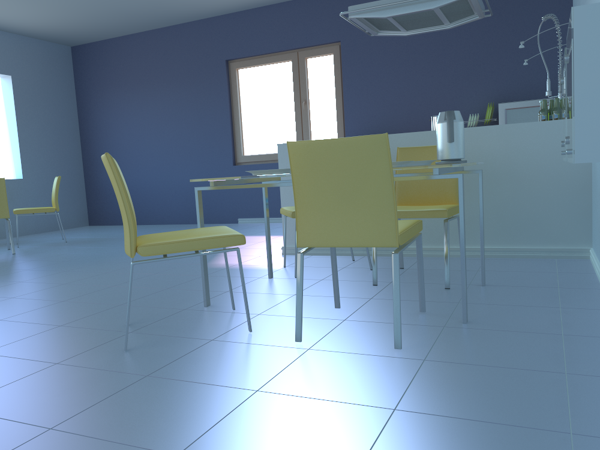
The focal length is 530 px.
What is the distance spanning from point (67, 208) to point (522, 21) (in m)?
6.00

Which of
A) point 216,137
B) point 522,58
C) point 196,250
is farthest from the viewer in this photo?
point 216,137

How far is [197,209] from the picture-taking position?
7.91 ft

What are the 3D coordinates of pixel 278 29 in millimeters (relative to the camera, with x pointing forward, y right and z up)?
(6054, -242, 2221)

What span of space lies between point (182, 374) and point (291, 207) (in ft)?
5.61

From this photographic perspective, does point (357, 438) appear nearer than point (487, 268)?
Yes

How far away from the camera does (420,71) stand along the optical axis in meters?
5.45

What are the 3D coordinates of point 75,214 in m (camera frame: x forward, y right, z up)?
(7.42, -3.13, 0.15)

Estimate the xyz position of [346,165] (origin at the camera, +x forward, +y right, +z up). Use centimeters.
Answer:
(172, 15, 19)

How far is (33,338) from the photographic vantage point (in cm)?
212

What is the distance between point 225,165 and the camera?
6560 mm

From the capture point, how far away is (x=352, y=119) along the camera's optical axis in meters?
5.81

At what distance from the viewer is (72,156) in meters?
7.40

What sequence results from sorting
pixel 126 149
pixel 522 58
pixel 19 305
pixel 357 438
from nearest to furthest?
pixel 357 438
pixel 19 305
pixel 522 58
pixel 126 149

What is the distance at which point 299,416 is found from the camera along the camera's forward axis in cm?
130

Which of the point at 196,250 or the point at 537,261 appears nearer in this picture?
the point at 196,250

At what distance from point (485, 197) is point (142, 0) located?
14.2ft

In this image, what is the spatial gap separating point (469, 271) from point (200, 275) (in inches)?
62.0

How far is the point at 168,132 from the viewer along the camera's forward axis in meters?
6.87

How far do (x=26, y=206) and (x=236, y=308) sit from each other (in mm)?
5397

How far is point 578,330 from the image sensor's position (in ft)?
5.96

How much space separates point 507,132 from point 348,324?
69.9 inches

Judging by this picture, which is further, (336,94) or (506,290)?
(336,94)
